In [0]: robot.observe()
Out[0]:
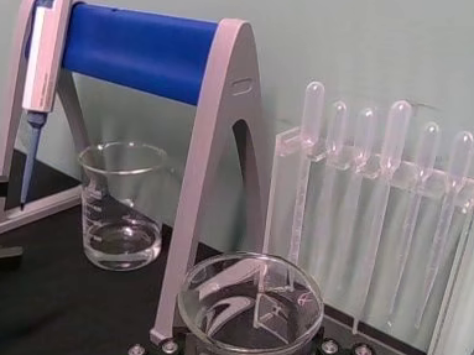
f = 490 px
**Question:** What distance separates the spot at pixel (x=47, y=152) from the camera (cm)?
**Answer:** 75.3

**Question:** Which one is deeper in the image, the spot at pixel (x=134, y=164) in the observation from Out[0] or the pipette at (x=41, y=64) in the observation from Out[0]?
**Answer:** spot at pixel (x=134, y=164) in the observation from Out[0]

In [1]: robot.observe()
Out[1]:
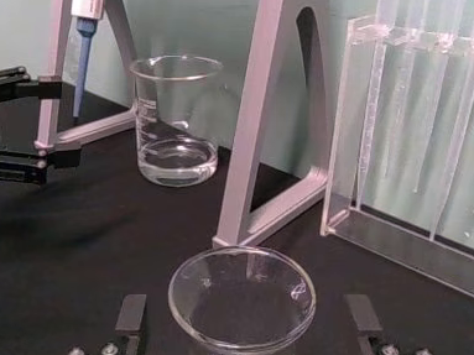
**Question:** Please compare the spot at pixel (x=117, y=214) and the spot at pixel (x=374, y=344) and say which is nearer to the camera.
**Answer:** spot at pixel (x=374, y=344)

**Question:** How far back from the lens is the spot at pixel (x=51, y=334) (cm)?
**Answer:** 32.6

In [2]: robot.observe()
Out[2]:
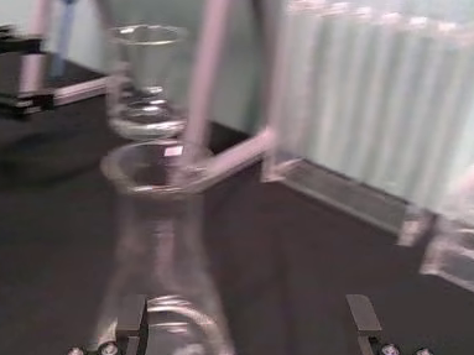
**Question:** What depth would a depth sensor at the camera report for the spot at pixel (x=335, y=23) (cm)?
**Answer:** 45.5

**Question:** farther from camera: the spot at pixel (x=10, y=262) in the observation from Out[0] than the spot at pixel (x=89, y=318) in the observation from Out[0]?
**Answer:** no

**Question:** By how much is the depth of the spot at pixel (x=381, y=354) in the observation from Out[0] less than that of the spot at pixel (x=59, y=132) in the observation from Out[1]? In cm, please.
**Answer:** 18.2

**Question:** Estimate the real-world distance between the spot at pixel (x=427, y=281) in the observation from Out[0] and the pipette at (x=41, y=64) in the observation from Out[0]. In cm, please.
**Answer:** 41.0

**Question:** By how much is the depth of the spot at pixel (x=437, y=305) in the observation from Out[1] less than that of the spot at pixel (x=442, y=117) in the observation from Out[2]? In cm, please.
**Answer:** 7.5

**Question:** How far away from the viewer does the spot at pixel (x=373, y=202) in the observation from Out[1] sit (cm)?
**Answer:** 47.2

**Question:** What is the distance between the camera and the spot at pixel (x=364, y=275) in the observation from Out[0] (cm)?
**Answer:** 45.7

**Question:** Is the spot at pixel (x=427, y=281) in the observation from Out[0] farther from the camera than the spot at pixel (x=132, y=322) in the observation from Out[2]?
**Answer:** yes

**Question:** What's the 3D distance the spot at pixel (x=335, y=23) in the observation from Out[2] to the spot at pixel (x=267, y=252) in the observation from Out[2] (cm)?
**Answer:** 22.4

